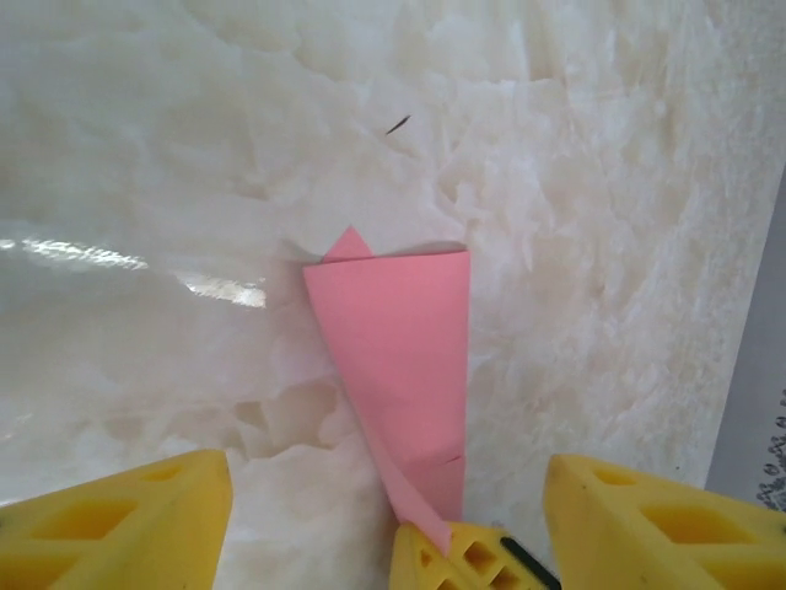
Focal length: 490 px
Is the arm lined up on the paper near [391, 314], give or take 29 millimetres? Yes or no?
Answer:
Yes
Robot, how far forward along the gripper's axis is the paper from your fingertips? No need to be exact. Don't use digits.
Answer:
Ninety-six millimetres
